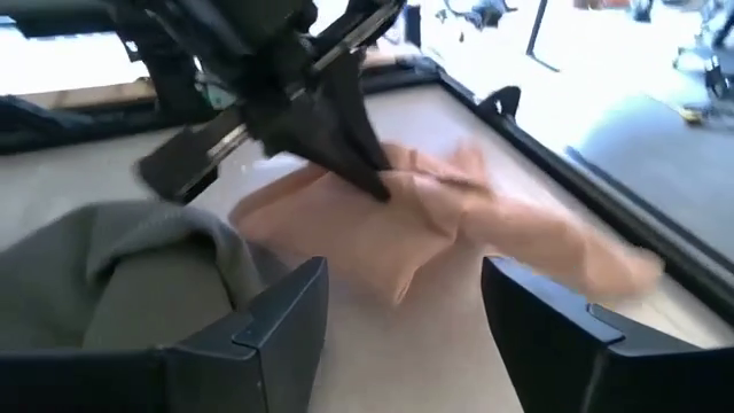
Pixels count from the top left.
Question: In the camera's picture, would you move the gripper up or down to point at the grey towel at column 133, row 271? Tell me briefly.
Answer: Down, as the camera sees it.

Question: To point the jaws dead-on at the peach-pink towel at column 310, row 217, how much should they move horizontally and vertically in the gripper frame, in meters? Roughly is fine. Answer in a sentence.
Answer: It's 0.05 meters to the left and 0.03 meters down in the gripper's frame.

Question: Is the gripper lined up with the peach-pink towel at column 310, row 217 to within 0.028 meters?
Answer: no

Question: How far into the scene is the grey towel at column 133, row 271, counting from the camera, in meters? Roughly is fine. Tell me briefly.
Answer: 0.20 meters, roughly.

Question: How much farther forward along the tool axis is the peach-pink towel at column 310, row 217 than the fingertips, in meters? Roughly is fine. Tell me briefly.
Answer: About 0.12 meters along the axis.

